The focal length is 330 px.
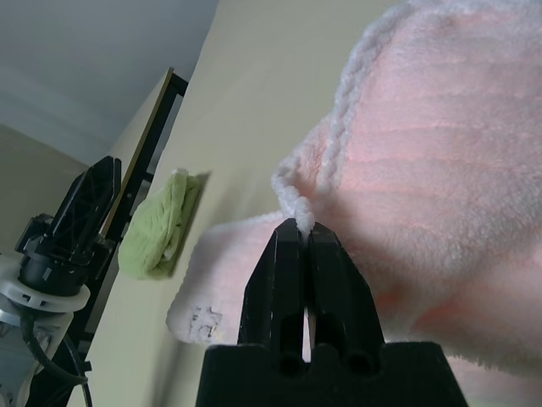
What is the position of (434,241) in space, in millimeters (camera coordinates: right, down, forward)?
(59, 13, 117)

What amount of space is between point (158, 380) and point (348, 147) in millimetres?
340

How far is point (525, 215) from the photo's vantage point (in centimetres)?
11.1

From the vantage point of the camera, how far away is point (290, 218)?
12.2cm

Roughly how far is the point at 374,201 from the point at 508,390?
0.262 feet

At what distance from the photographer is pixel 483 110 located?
130 mm

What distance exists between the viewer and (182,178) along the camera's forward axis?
1.553 feet

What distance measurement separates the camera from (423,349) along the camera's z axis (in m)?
0.066

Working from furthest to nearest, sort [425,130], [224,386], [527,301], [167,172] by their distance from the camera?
[167,172], [425,130], [527,301], [224,386]

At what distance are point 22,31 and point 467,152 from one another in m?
2.016

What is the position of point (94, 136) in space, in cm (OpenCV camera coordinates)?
(-111.3, -43.9, 213.0)

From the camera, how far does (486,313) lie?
0.112 meters

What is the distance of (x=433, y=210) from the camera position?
12.1cm

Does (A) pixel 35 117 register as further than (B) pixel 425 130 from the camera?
Yes

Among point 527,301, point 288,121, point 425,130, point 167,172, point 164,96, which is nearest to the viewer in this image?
point 527,301

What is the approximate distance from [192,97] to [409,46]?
2.460 feet

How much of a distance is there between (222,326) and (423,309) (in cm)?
20.8

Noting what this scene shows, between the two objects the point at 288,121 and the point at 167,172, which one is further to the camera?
the point at 167,172

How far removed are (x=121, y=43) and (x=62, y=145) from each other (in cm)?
102.4

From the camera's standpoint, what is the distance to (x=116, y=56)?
162.4 cm

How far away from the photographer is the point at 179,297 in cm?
35.2

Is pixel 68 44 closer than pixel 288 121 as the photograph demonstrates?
No

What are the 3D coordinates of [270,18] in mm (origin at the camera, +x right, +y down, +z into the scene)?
(7, -333, 591)
